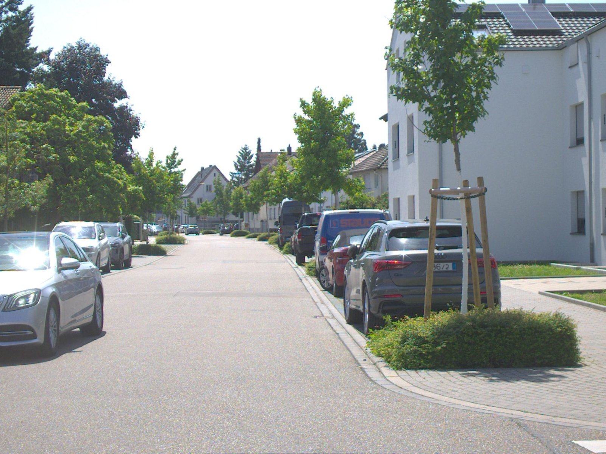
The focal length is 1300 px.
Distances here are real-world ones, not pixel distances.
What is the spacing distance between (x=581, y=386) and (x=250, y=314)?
11.6 m

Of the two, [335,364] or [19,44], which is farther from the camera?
[19,44]

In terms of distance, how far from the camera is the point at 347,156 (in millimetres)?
38159

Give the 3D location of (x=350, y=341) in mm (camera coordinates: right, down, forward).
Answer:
(654, 1557, 17816)

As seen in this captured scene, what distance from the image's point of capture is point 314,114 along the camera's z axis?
38959 mm

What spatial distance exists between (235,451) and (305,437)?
2.66 ft

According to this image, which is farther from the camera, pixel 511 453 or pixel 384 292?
pixel 384 292

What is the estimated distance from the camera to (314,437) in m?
9.23

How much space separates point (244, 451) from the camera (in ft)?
28.3

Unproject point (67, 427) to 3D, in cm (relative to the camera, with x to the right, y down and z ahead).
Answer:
(-177, 150, 974)

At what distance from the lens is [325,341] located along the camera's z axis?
1767 centimetres

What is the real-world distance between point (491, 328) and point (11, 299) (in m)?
5.53

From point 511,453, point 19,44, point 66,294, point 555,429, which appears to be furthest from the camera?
point 19,44

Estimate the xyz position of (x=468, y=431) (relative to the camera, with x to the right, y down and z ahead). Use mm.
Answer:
(1219, 1497, 9590)

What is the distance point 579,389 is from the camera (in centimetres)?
1197

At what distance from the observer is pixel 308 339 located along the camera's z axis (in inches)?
708

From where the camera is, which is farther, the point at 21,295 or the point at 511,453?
the point at 21,295

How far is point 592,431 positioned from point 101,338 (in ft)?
32.4

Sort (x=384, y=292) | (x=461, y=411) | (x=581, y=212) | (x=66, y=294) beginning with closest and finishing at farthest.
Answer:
(x=461, y=411)
(x=66, y=294)
(x=384, y=292)
(x=581, y=212)

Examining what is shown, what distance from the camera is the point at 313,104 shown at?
39079 millimetres

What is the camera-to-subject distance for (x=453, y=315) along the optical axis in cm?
1629

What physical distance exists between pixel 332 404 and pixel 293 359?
388 cm

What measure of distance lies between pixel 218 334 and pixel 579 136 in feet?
90.8
